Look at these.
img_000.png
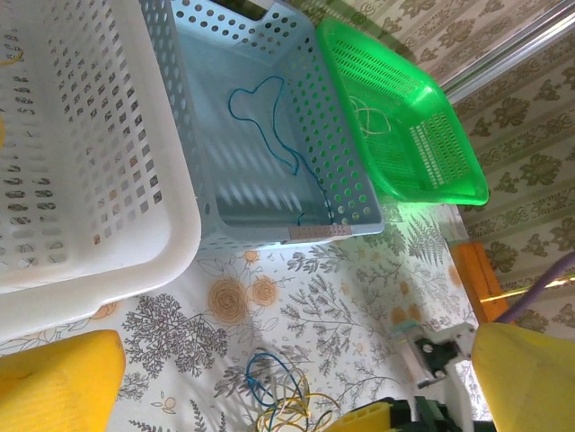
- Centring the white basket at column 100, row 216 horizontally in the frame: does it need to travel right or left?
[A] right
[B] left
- A
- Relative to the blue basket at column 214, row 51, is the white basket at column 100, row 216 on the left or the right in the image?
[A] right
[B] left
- B
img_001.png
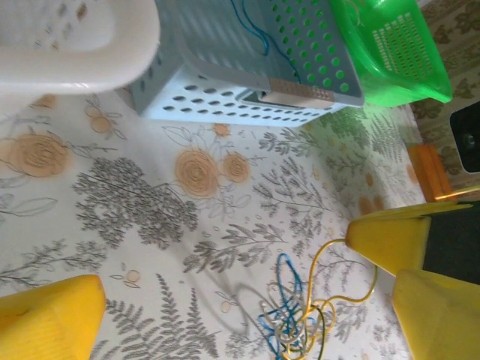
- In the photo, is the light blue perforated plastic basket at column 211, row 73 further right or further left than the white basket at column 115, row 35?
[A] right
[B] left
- A
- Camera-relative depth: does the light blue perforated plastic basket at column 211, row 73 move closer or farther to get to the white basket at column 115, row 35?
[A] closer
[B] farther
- A
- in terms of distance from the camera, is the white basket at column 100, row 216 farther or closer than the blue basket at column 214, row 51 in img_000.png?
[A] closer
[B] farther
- A
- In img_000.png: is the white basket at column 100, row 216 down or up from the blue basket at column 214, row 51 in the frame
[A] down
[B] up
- A
